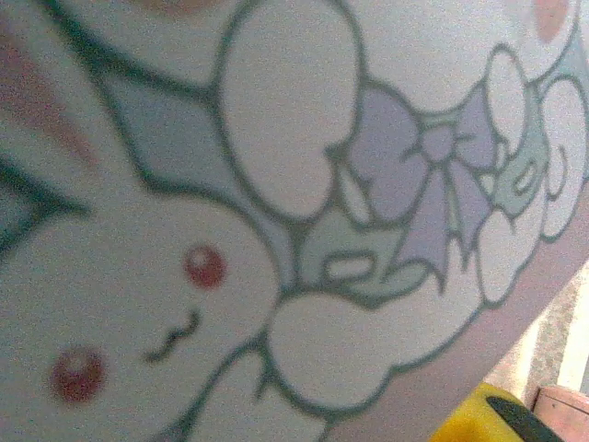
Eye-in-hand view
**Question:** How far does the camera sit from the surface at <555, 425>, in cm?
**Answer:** Around 30.8 centimetres.

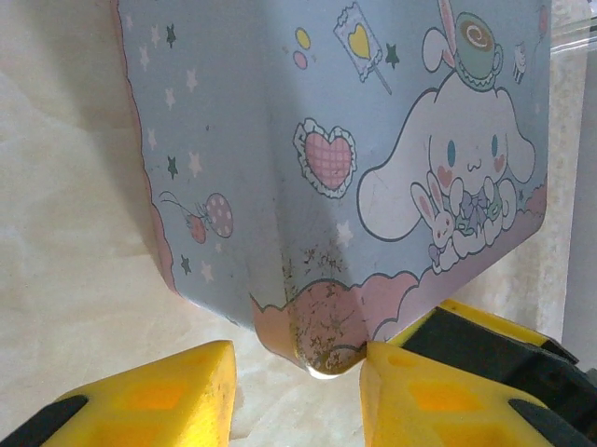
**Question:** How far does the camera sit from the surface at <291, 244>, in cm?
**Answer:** Around 7.6 centimetres.

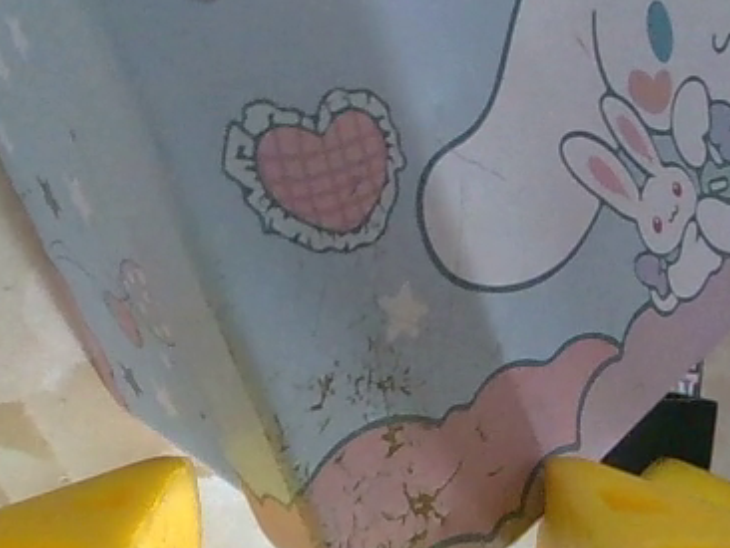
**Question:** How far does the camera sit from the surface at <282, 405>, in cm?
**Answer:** Around 7.5 centimetres.

